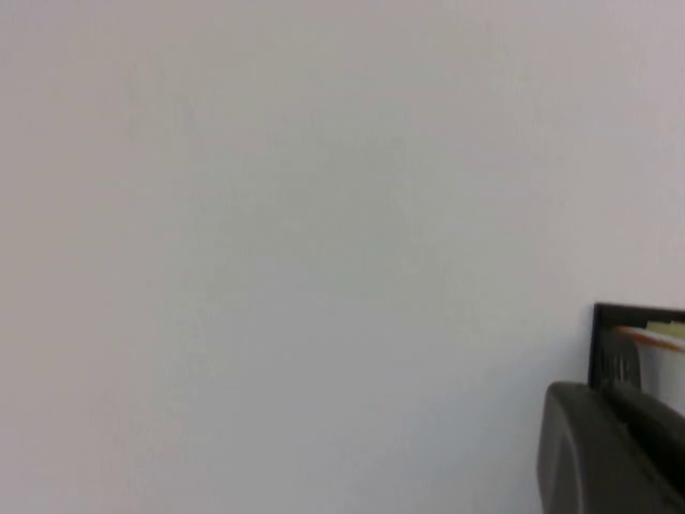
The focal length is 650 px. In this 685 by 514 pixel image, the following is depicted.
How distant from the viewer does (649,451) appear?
3.62 inches

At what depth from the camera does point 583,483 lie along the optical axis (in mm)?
83

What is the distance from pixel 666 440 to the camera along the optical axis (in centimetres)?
9.2

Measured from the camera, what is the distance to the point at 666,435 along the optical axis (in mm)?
93

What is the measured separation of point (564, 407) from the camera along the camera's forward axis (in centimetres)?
10.4

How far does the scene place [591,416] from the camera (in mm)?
98

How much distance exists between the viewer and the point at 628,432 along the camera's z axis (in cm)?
9.4

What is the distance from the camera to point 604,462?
0.281ft
